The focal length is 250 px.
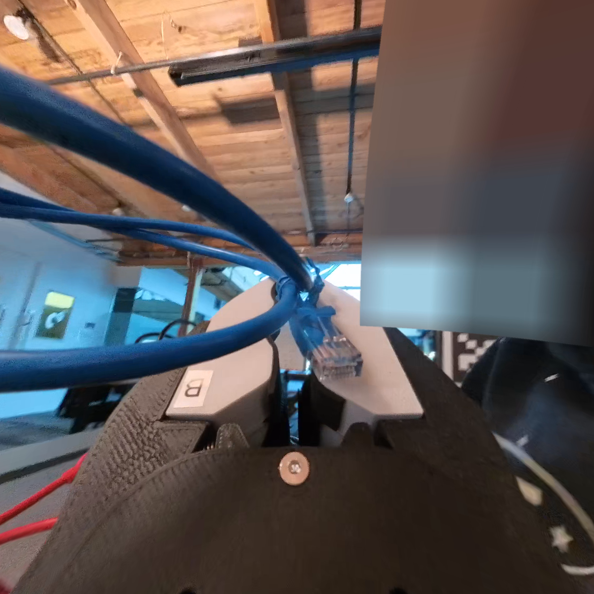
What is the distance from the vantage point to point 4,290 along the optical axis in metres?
3.654

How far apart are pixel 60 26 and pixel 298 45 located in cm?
198.8

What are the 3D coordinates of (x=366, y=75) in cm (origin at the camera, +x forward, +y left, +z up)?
(220.0, -61.6, 195.4)

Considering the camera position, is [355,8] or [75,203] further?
[75,203]

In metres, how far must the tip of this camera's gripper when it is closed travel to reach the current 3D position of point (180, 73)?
2.595

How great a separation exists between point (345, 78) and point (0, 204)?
2.932 metres

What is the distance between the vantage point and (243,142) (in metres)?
2.954

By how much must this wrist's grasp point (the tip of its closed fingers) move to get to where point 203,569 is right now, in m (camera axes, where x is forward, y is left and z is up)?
(-0.106, 0.014, -0.051)

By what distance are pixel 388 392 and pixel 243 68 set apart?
97.24 inches

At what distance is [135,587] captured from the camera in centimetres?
3.7

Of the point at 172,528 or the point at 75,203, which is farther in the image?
the point at 75,203

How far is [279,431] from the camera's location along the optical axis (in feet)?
0.419

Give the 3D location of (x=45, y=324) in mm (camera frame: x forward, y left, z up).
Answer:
(4161, 4192, -457)

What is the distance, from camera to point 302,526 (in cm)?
4.2

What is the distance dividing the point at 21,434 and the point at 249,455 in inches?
181.53

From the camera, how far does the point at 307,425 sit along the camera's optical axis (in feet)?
0.387

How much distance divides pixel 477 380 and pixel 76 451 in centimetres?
80.5

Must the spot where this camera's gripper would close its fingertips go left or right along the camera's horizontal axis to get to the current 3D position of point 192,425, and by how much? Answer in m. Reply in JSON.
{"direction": "left", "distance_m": 0.025}

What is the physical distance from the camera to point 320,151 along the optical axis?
3.003 meters

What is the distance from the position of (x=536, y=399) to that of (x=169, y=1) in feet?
9.823

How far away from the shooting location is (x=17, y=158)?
328.7 cm

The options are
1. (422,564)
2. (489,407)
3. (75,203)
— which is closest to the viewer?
(422,564)

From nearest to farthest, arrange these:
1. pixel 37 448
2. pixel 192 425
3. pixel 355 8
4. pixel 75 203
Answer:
1. pixel 192 425
2. pixel 37 448
3. pixel 355 8
4. pixel 75 203

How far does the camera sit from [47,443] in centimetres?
60.9

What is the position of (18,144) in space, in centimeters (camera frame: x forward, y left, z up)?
(314.0, 350.6, 192.0)

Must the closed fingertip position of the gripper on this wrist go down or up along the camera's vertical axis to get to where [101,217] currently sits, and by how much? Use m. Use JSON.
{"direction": "up", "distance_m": 0.027}

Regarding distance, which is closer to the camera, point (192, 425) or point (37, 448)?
point (192, 425)
